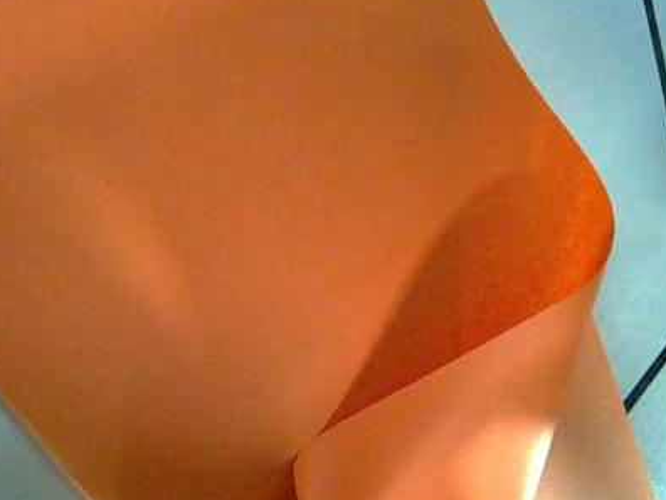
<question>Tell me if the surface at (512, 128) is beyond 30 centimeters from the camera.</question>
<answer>no</answer>
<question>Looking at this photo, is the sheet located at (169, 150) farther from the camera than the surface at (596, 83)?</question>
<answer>no</answer>
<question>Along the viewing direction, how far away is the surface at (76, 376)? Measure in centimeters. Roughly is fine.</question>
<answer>7 centimeters.</answer>
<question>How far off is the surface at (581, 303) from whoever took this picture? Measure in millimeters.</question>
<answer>Approximately 140 millimeters.</answer>
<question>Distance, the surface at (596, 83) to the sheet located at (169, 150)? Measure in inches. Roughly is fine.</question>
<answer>Roughly 4 inches.</answer>
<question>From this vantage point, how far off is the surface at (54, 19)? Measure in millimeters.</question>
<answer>Close to 71 millimeters.</answer>
